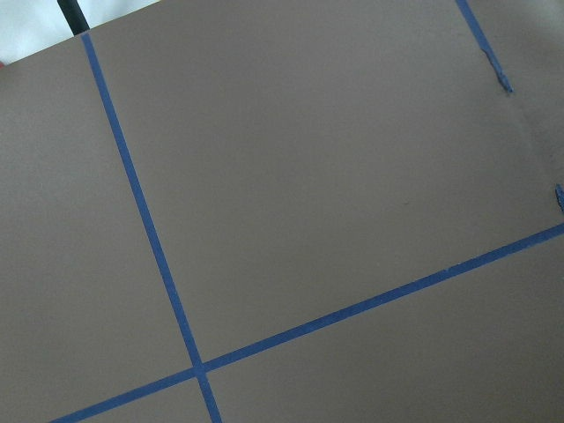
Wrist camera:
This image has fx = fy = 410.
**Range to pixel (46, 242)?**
Relative to the camera, pixel (46, 242) sits at a depth of 44.7 centimetres.

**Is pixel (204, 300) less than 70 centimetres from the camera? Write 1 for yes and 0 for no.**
1

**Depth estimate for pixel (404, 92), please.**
In this image, the depth of pixel (404, 92) is roughly 43.7 centimetres.

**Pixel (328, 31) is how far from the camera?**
Measured from the camera, pixel (328, 31) is 45.2 centimetres away.

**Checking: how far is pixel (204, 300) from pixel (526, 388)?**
Taking depth into account, pixel (204, 300) and pixel (526, 388) are 32.7 centimetres apart.

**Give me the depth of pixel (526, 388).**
The distance from the camera to pixel (526, 388) is 39.2 centimetres.

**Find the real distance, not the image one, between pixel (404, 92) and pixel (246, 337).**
The estimated distance from pixel (246, 337) to pixel (404, 92) is 30.6 centimetres.

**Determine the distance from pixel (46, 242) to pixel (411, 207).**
Between pixel (46, 242) and pixel (411, 207), the distance is 39.3 centimetres.

